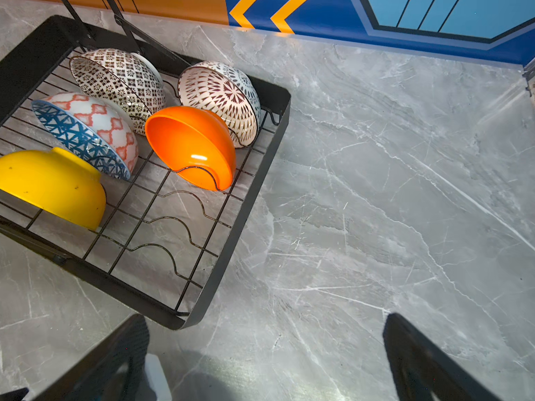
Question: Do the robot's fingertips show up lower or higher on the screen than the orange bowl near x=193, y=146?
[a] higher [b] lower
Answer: [b] lower

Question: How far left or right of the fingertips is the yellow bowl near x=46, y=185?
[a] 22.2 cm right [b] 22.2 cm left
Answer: [b] 22.2 cm left

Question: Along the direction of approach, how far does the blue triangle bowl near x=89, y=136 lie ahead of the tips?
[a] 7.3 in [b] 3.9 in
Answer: [a] 7.3 in

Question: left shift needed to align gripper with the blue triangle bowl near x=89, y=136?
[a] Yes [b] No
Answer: [a] Yes

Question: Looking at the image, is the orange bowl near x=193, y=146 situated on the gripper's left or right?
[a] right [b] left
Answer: [b] left

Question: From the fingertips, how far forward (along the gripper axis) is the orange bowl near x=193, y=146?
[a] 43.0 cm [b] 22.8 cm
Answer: [b] 22.8 cm

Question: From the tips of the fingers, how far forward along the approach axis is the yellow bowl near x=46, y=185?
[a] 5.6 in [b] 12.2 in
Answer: [a] 5.6 in

